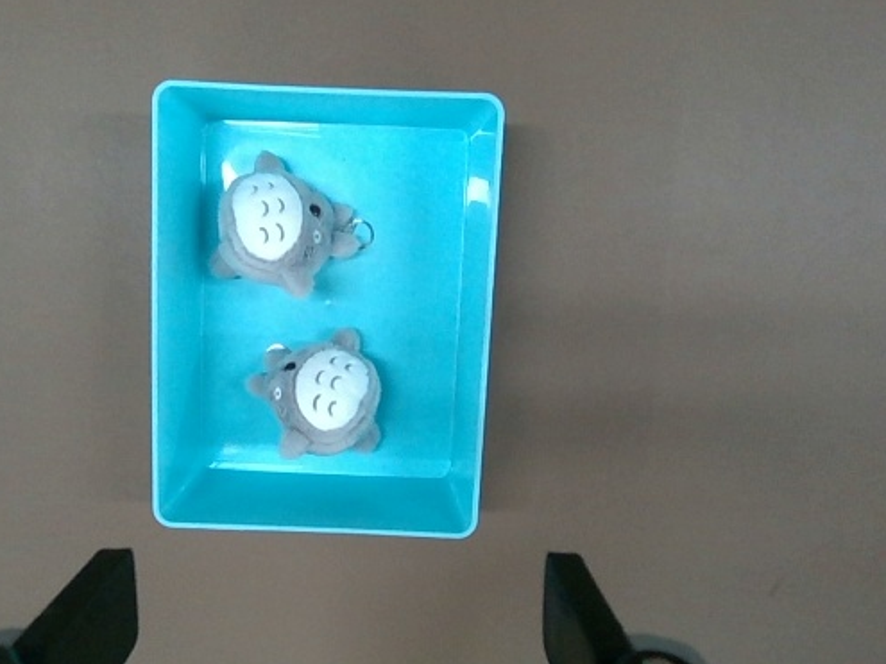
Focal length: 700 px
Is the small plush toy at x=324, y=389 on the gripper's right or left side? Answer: Left.
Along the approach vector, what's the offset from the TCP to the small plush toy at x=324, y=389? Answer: About 14.6 inches.
